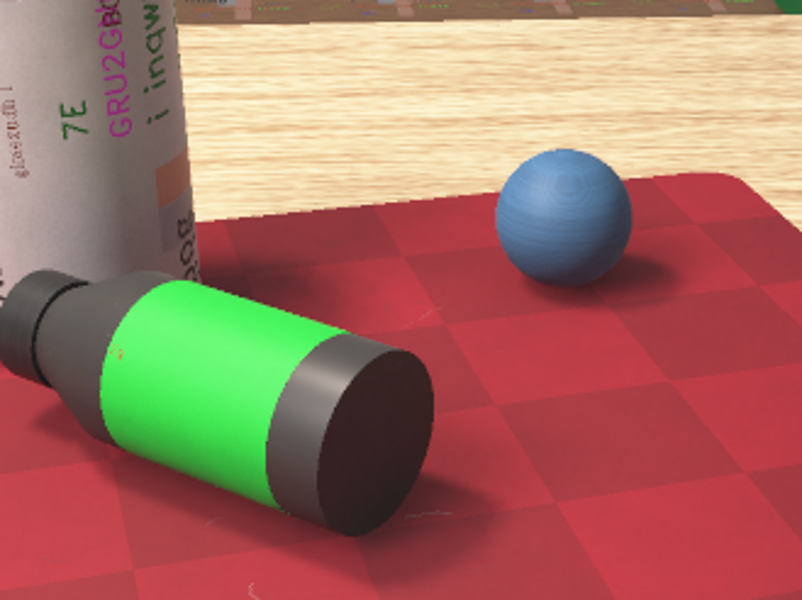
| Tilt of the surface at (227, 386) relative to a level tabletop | 51° |
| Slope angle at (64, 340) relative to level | 62° |
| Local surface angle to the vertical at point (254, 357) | 61° |
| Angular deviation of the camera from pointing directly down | 64° |
